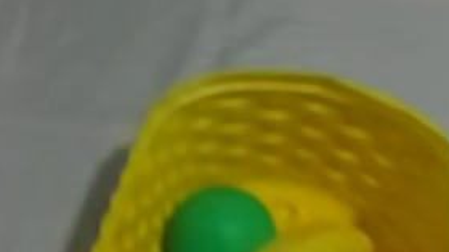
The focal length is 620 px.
**Question:** Let me know the depth of point x=366, y=59.
**Answer:** 20.9 in

**Question:** What's the distance from my viewpoint to point x=132, y=214?
**Answer:** 14.1 in

**Question:** Camera-to-green fruit at x=217, y=241 range?
**Answer:** 14.8 in

